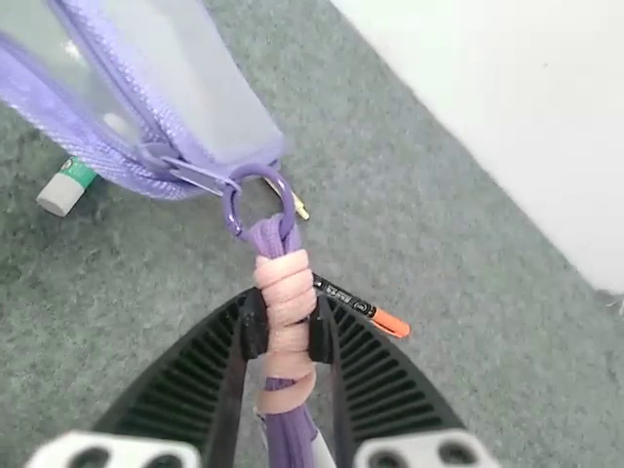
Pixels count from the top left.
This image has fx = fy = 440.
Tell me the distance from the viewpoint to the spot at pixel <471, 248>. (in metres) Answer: The depth is 0.499 m.
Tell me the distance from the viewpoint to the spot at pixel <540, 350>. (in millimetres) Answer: Somewhere near 501 mm.
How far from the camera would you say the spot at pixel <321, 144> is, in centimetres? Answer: Roughly 43.4 cm.
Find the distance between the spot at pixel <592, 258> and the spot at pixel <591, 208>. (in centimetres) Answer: Just about 8.3 cm.
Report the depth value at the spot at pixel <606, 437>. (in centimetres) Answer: Depth: 51.4 cm.
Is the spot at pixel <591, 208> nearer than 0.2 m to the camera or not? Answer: No
